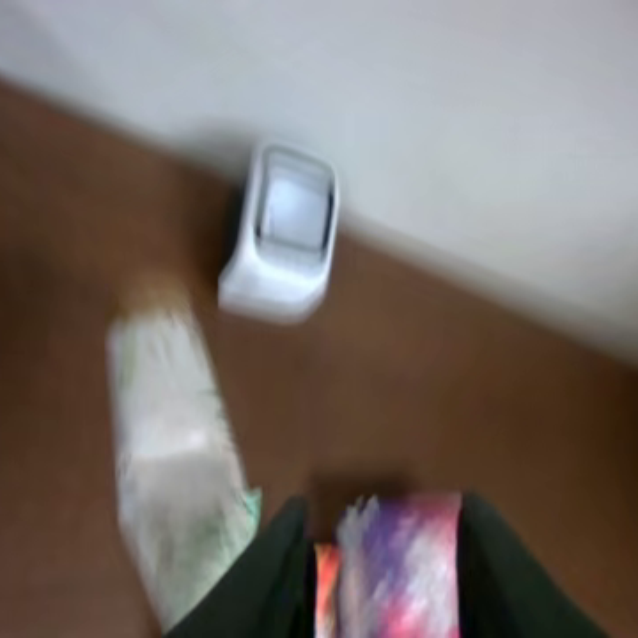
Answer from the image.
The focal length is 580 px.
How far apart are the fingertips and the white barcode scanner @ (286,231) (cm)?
about 43.8cm

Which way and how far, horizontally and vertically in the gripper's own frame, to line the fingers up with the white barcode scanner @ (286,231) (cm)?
left: 9.3cm, down: 8.0cm

